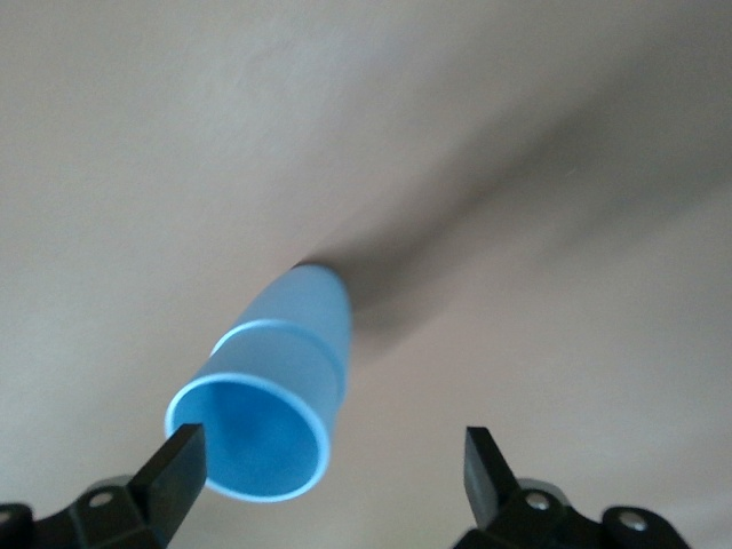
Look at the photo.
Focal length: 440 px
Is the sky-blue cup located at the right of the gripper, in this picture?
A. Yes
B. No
B. No
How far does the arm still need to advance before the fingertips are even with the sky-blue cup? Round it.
7 centimetres.
